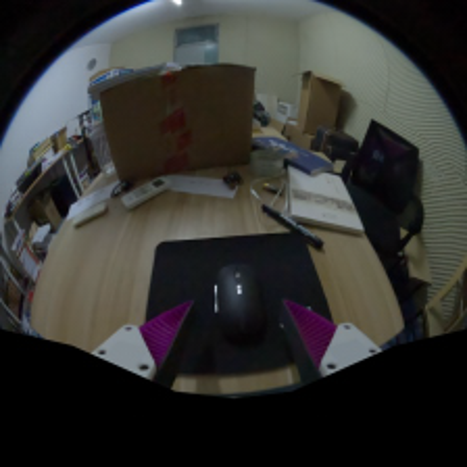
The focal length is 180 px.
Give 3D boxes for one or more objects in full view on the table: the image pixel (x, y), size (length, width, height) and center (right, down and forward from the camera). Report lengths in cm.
1. black pen: [280, 217], [13.7, 1.6, 1.8], [10.7, -1.2, 32.9] cm

